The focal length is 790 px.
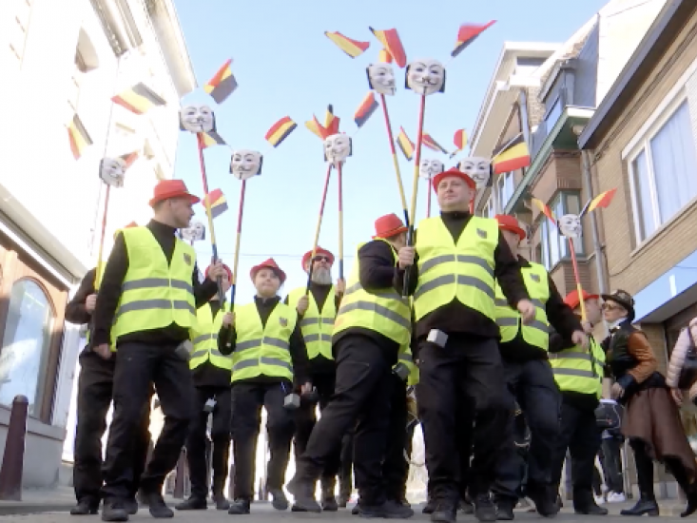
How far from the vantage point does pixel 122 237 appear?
5.01 meters

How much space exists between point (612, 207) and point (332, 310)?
9.29 metres

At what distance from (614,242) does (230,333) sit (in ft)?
34.8

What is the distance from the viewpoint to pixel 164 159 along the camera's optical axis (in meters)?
20.8

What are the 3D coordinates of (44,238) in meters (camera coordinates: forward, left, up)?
(11.91, 4.58, 0.35)

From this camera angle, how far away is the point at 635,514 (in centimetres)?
636

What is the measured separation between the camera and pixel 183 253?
5269 mm

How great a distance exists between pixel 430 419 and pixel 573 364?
250cm

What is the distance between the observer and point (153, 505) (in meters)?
4.94

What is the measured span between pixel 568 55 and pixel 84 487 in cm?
2057

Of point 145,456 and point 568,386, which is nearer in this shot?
point 145,456

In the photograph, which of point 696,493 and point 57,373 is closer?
point 696,493

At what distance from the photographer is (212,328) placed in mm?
7814

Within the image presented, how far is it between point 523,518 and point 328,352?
2.65m

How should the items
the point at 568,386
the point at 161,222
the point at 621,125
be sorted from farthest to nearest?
the point at 621,125 → the point at 568,386 → the point at 161,222

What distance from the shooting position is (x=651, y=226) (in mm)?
13513

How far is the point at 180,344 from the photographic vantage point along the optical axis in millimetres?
4992

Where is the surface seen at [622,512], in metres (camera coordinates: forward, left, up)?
(6.40, -2.22, -2.03)

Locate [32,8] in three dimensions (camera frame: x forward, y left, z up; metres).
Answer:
(11.44, 4.56, 3.66)

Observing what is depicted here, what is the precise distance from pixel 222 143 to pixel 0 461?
19.3 feet

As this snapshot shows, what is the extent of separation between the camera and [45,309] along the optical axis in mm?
12712

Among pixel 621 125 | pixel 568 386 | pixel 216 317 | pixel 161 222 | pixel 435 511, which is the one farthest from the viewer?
pixel 621 125

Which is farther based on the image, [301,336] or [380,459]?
[301,336]
